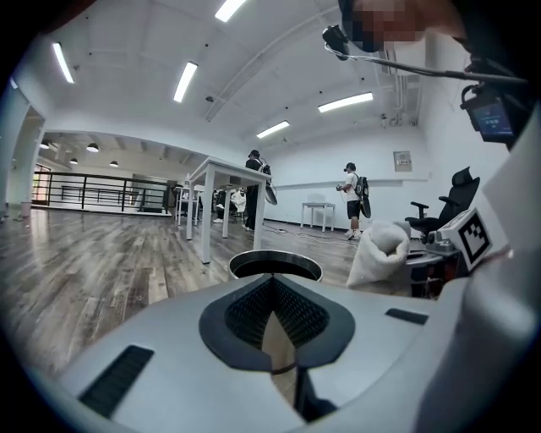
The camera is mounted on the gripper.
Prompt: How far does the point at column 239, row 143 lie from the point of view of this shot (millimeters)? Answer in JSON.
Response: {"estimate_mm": 4649}

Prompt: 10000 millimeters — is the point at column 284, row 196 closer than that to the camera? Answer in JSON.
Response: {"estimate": true}

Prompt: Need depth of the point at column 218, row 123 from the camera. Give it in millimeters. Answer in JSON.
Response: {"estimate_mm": 3829}

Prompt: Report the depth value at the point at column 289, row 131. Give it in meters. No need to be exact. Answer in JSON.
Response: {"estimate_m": 4.06}

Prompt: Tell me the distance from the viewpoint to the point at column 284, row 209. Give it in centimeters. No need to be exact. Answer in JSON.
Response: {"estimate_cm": 509}

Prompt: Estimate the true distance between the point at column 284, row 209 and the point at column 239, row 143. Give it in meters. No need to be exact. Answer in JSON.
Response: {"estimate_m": 3.22}

